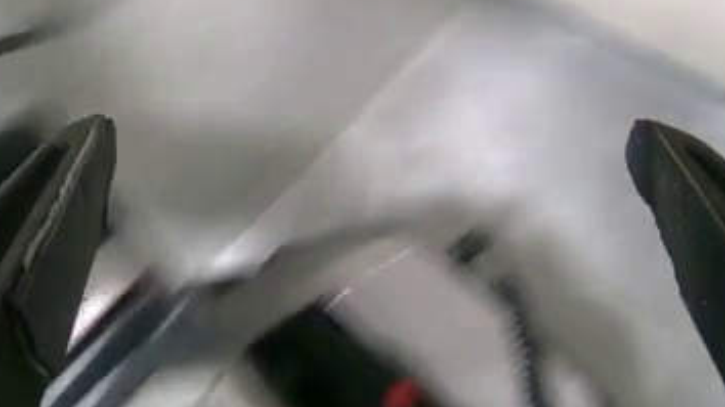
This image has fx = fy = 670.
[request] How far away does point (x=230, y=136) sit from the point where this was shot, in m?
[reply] 0.939 m.
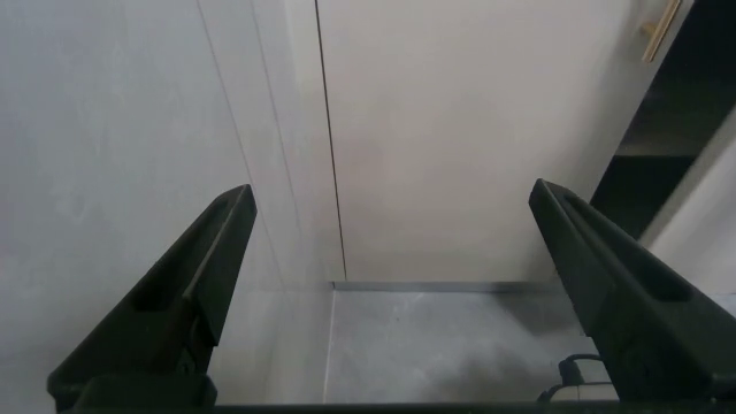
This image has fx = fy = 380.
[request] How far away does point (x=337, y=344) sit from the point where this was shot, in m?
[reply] 0.758 m.
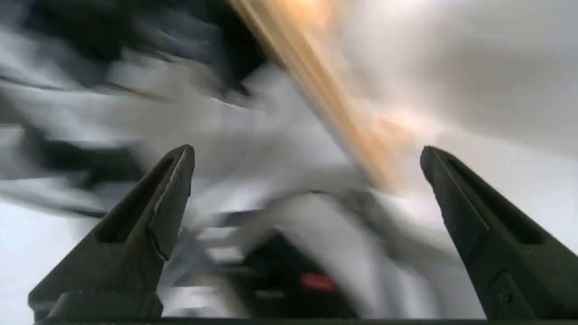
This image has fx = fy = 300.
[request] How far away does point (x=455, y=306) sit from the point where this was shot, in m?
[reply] 0.570 m.
